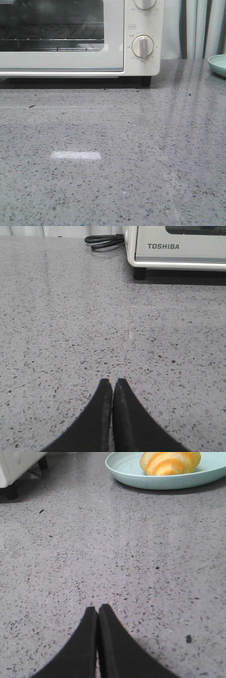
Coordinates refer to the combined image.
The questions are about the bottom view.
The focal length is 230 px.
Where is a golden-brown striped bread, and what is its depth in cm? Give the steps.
Location: (171, 462)
Opposite edges: (140, 463), (199, 463)
Apparent size = 199 - 140 = 59 px
Physical size ≈ 8.3 cm
Distance = focal length × physical size / apparent size = 230 × 8.3 / 59 = 32.4 cm
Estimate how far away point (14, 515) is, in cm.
32.3
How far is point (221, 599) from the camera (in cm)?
16.7
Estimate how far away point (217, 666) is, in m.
0.131
